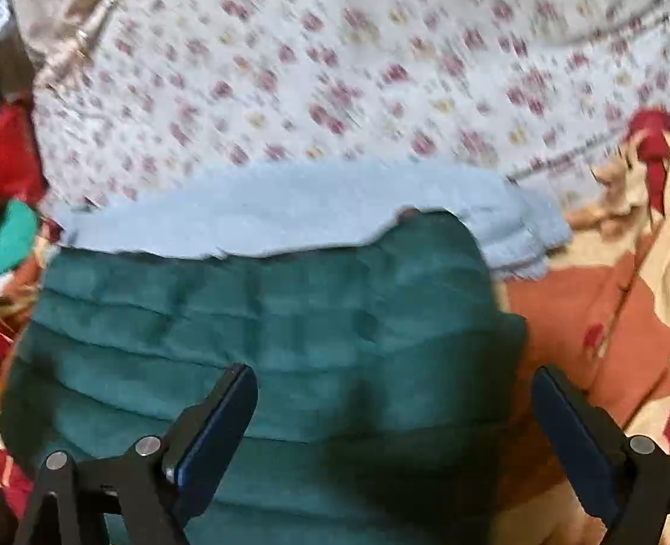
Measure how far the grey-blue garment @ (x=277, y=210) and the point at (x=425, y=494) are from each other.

37.8 centimeters.

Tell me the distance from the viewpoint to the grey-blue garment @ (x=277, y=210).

45.7 centimeters.

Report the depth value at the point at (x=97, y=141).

61.8 centimeters.

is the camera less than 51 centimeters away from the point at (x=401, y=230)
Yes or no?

Yes.

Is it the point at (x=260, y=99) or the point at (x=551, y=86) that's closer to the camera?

The point at (x=551, y=86).

